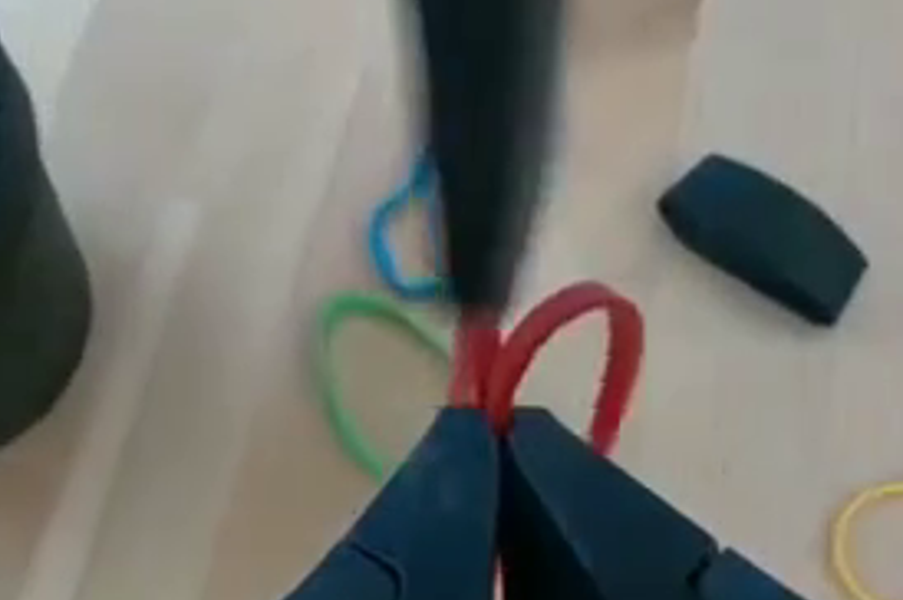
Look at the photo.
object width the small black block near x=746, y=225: 25 mm
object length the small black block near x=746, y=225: 49 mm
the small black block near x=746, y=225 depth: 270 mm
